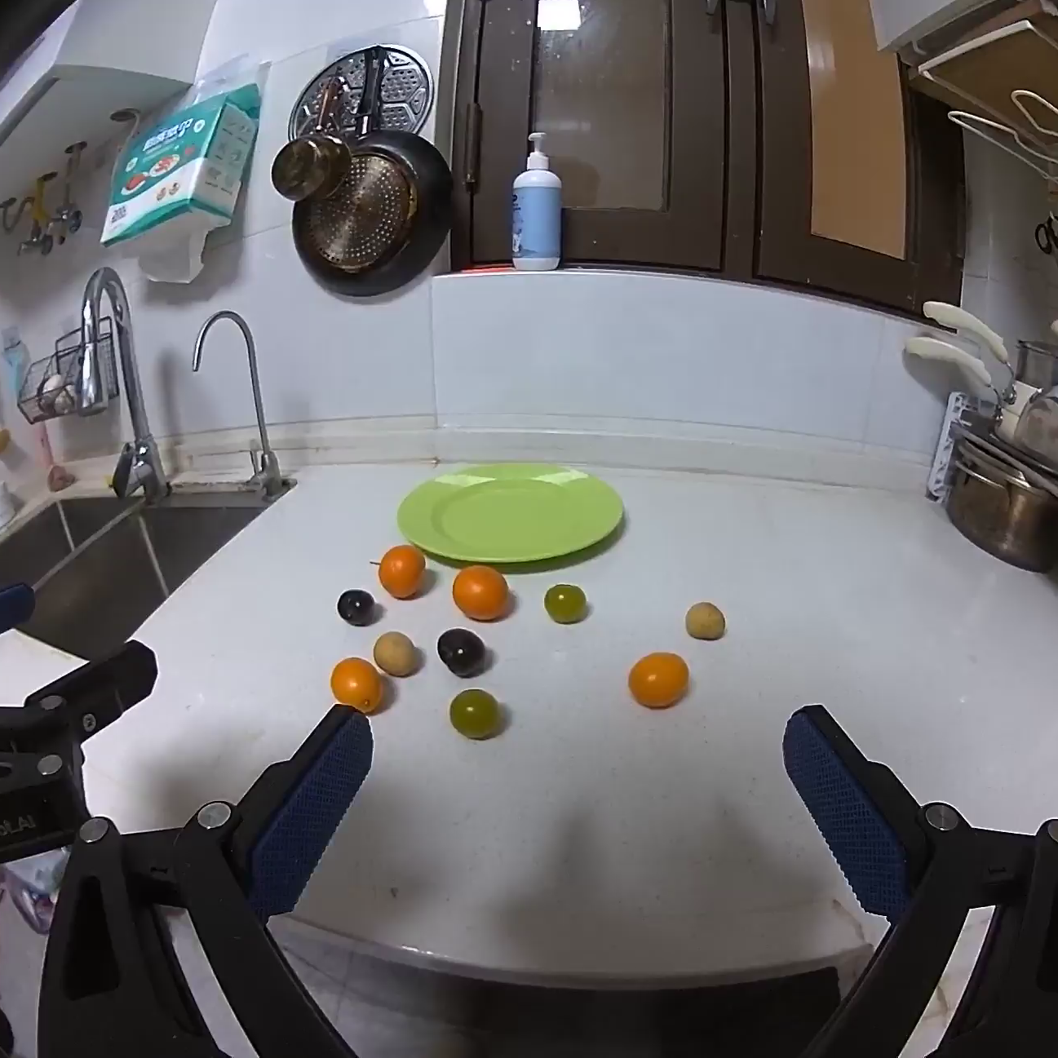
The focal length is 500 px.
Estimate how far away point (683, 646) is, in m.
0.336
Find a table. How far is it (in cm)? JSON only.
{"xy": [734, 814], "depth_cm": 22.1}
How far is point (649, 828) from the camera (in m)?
0.216
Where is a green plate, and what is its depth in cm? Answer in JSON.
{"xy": [440, 520], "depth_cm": 47.4}
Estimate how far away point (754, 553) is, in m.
0.453
